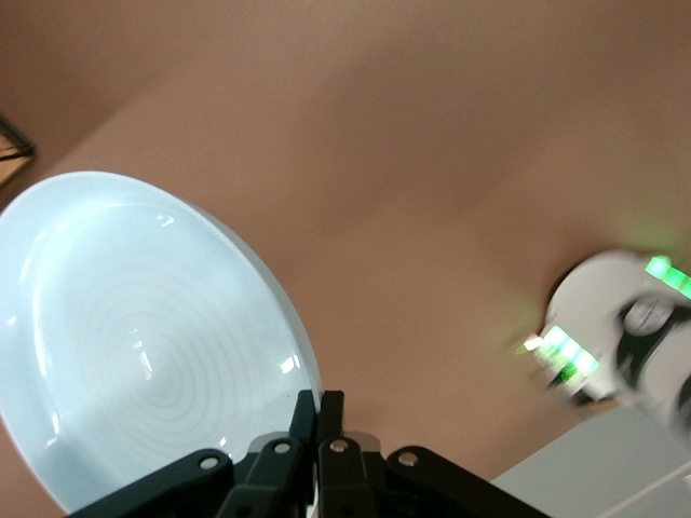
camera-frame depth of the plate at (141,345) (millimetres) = 172
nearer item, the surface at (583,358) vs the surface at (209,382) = surface at (209,382)
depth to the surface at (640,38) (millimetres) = 435
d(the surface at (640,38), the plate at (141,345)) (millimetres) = 544
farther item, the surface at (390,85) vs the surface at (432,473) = surface at (390,85)
